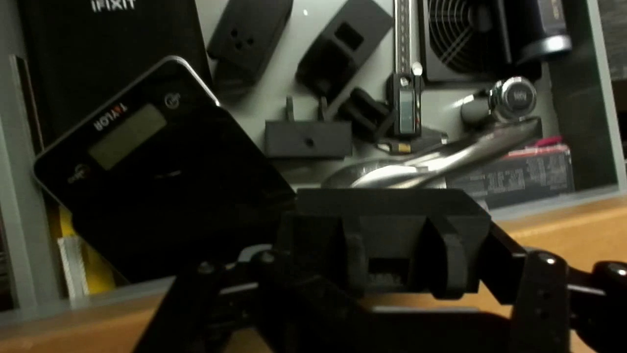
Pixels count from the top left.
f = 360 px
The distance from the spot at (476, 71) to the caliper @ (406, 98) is 8.0 centimetres.
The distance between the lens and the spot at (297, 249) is 14.1 centimetres.
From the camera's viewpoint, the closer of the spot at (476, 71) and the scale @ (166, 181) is the scale @ (166, 181).
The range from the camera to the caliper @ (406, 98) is 34.6 centimetres.
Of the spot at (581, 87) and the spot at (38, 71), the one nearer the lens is the spot at (38, 71).
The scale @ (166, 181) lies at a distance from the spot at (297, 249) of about 18.9 centimetres.
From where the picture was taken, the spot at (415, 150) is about 35.7 centimetres away.
